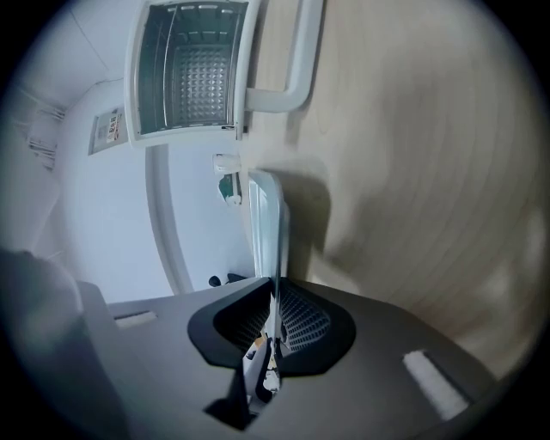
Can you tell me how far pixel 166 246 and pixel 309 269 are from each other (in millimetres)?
1378

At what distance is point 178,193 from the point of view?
980 mm

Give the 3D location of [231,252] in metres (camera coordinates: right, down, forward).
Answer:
(-0.446, 0.352, 1.228)

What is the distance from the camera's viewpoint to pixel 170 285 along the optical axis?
919mm

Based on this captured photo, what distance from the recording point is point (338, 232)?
85mm

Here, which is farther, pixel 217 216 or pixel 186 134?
pixel 217 216

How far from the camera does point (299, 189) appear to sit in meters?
0.12

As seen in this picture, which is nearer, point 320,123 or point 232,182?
point 320,123

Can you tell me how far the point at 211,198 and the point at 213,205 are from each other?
0.06 meters

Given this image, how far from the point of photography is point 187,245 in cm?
106.3

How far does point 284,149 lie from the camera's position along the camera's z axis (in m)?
0.13

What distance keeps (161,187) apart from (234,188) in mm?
959

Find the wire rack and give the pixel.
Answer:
(202, 78)

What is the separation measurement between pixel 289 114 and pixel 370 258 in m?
0.14

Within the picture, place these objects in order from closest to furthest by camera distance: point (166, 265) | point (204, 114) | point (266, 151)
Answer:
point (266, 151) → point (204, 114) → point (166, 265)

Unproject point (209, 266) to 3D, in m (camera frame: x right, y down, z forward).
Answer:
(-0.667, 0.497, 1.161)

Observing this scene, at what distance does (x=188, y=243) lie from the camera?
1064mm

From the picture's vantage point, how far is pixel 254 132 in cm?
22.6
